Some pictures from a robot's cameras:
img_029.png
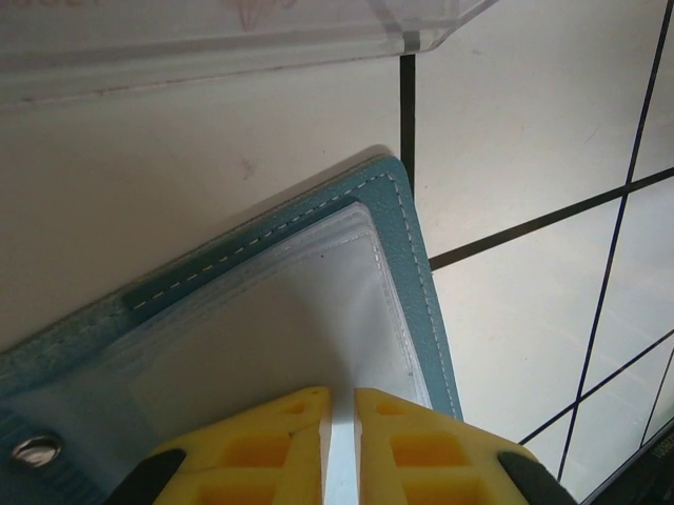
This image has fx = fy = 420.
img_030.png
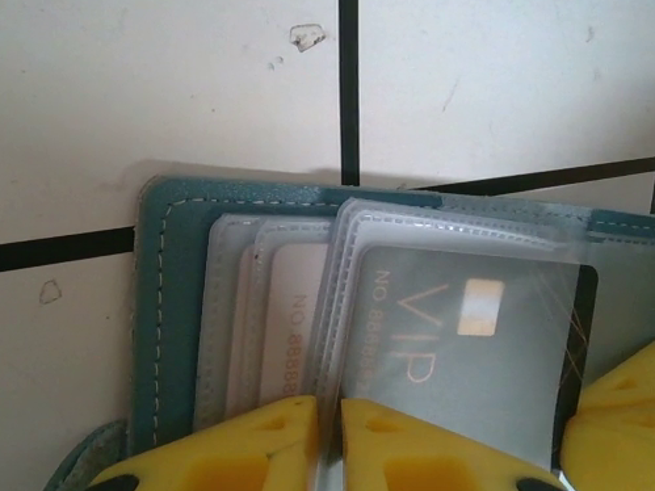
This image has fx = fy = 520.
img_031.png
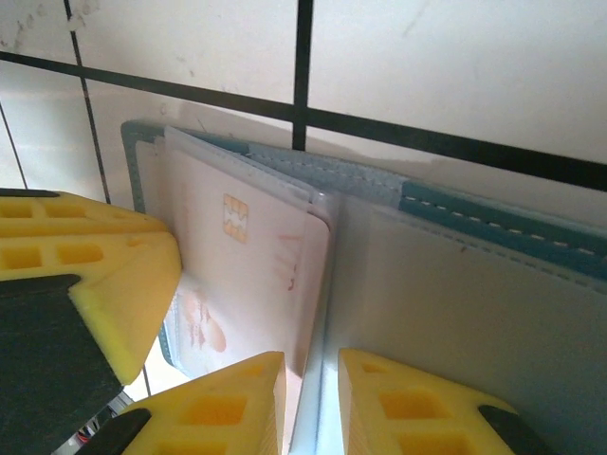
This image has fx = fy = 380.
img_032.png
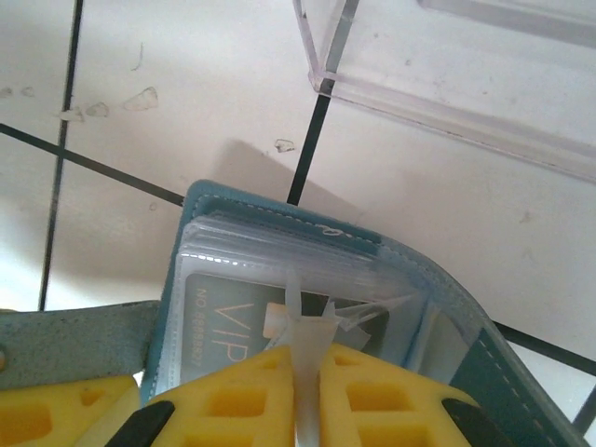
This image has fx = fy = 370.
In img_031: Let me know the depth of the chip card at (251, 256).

4 inches.

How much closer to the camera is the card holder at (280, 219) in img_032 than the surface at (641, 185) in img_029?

2 inches.

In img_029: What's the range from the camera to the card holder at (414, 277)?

4 inches.

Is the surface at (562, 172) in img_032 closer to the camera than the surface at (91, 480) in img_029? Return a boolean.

False

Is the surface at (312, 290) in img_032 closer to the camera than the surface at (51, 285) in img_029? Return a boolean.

False

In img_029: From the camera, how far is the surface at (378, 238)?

4 inches.

